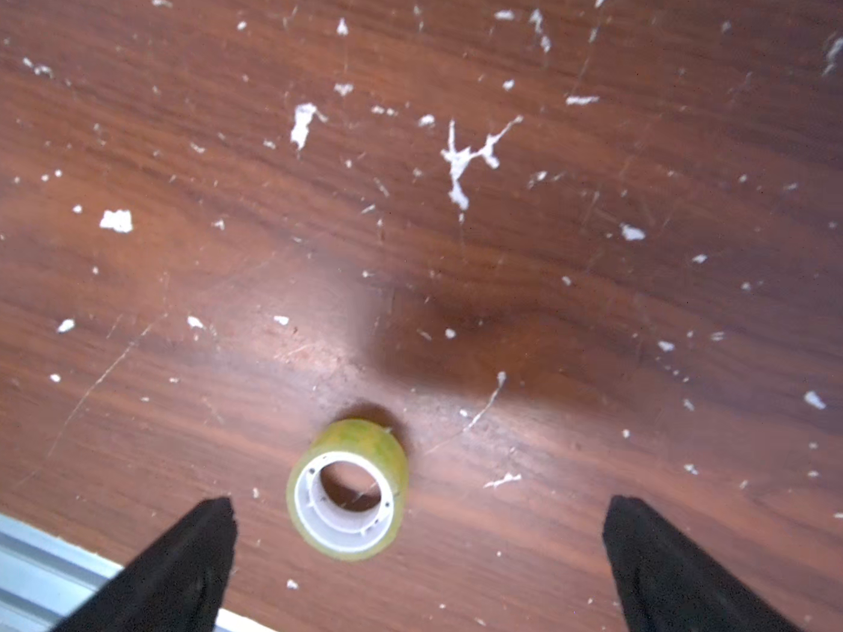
- how much left or right till im lined up with the yellow roll at (351, 536)
- 0.024 meters to the left
- Along the approach direction, how far is the yellow roll at (351, 536) past the fingertips?
- 0.034 meters
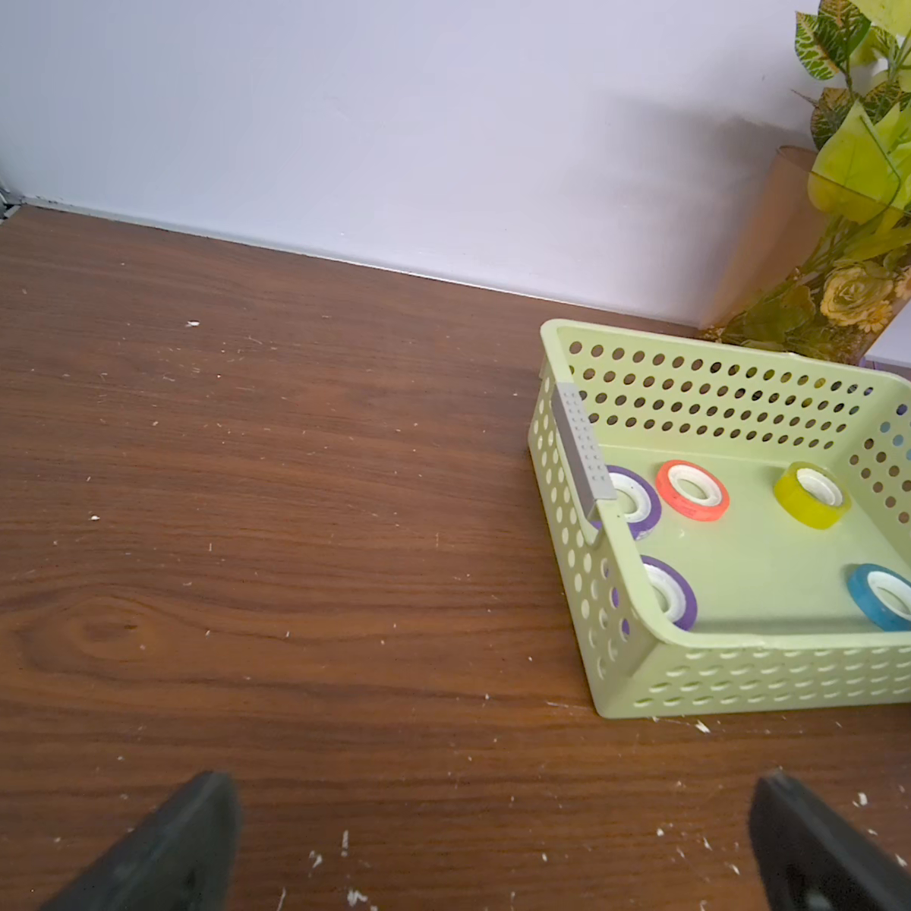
- how much left or right till im lined up with the purple roll at (629, 482)
- 0.090 meters to the right
- Along the approach direction, how far is the purple roll at (629, 482) past the fingertips?
- 0.246 meters
